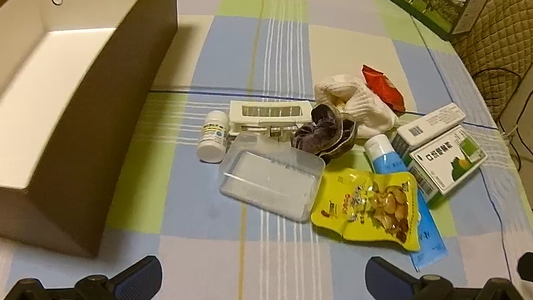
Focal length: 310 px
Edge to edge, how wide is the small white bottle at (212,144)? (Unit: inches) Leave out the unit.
1
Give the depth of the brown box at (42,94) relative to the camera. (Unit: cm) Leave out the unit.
31
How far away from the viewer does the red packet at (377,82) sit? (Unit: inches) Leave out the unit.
14
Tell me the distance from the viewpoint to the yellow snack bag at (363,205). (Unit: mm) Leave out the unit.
269
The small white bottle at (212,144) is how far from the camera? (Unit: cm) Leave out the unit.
28
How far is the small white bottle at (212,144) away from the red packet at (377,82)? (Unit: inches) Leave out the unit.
8
